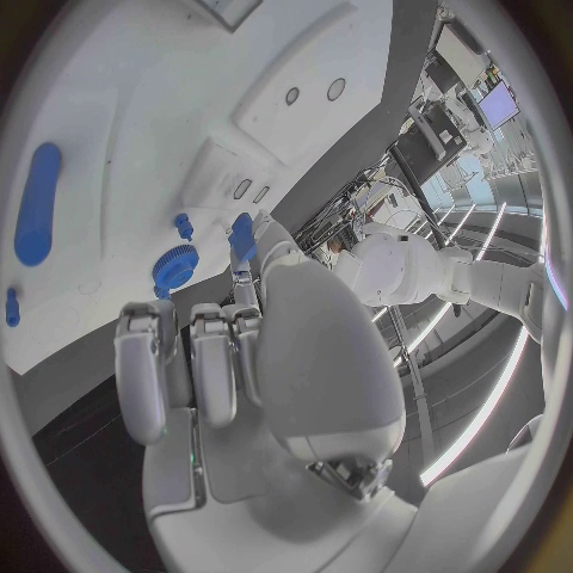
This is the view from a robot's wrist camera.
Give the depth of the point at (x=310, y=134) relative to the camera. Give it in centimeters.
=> Around 14.3 cm.
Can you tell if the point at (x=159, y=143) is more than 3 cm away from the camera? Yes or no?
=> Yes.
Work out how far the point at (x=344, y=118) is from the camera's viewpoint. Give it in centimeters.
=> Around 14.8 cm.
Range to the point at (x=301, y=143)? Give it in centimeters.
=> Around 14.9 cm.
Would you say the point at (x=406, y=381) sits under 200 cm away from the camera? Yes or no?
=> No.
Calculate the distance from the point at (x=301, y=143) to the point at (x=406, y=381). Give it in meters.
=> Around 3.782 m.
